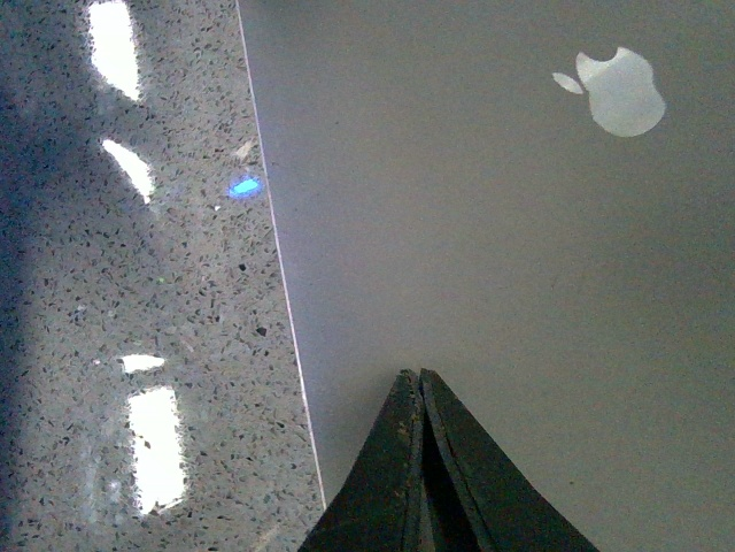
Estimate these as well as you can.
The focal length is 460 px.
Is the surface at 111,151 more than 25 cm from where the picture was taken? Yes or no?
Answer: no
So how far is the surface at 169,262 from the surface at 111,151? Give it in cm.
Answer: approx. 5.4 cm
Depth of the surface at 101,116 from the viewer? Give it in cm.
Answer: approx. 18.6 cm
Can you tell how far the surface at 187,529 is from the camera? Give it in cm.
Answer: approx. 15.1 cm
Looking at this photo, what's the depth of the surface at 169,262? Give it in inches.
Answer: approx. 6.8 in
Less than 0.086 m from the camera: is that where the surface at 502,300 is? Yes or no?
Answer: no
